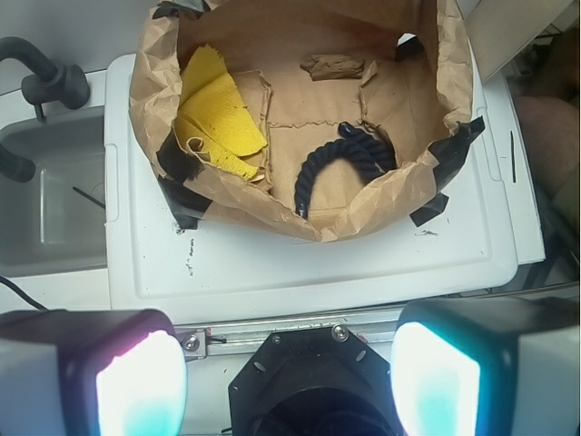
depth order the point at <160, 278> vs the grey sink at <49, 195> - farther: grey sink at <49, 195>
shallower of the black tap at <45, 82> and the point at <532, 25>: point at <532, 25>
the point at <408, 253> distance to camera (inches): 11.6
viewer distance to the point at <226, 126> (inches): 11.6
the grey sink at <49, 195> ↔ the black tap at <45, 82> distance (inches): 5.5
true distance the point at <93, 129> to the point at <226, 126> (inches): 7.7
larger camera distance the point at <125, 251> or the point at <93, 129>: point at <93, 129>
